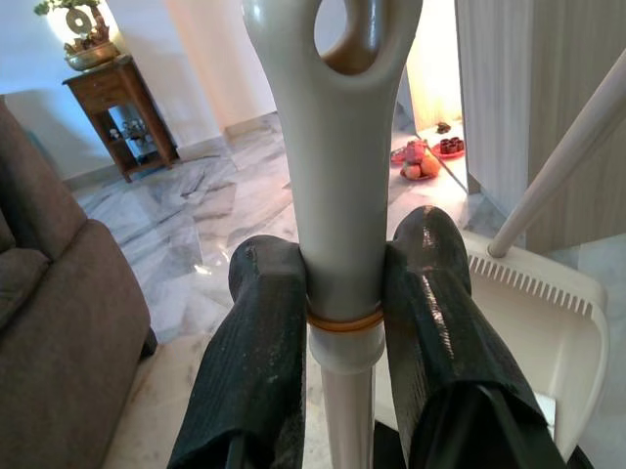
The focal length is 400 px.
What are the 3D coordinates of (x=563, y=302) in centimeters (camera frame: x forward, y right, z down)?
(43.0, 26.7, 7.4)

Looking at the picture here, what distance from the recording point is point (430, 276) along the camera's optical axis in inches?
3.02

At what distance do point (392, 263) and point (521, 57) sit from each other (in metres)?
0.963

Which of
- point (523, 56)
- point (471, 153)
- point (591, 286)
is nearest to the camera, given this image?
point (591, 286)

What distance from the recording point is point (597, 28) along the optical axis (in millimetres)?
800

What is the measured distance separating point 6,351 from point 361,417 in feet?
2.885

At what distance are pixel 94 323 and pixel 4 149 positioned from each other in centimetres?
41.7

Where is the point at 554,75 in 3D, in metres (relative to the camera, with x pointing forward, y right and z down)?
(0.842, 0.503, -0.337)

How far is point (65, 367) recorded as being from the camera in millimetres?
819

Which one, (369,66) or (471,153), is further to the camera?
(471,153)

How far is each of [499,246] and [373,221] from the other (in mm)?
382

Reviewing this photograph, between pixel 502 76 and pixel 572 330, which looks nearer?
pixel 572 330

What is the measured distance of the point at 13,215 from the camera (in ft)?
2.722

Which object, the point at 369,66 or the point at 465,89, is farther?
the point at 465,89

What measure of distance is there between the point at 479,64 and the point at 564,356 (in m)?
0.859

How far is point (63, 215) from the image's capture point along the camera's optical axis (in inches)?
36.14

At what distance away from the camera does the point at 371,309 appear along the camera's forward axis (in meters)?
0.097

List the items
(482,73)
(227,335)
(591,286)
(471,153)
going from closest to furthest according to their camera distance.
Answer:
(227,335)
(591,286)
(482,73)
(471,153)

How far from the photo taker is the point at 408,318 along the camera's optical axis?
0.072 m

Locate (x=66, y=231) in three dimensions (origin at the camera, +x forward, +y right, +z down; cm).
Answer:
(91.4, -57.9, -0.7)

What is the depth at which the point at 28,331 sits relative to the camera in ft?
2.566

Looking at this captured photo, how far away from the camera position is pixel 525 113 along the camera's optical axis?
90.4 centimetres

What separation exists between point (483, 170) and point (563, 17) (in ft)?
1.689
